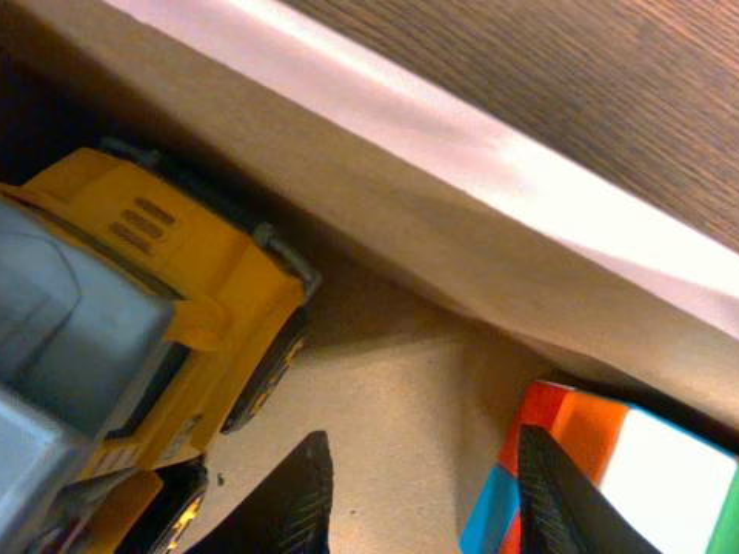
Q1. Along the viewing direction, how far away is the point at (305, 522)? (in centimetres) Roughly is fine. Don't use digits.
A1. seven centimetres

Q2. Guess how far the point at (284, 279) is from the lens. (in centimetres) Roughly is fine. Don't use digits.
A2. ten centimetres

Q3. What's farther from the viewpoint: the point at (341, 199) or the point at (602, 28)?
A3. the point at (602, 28)

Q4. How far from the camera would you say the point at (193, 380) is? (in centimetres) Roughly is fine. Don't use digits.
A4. nine centimetres

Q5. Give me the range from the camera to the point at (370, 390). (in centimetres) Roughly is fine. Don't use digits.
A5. fourteen centimetres

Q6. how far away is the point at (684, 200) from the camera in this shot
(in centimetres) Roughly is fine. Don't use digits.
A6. fifteen centimetres

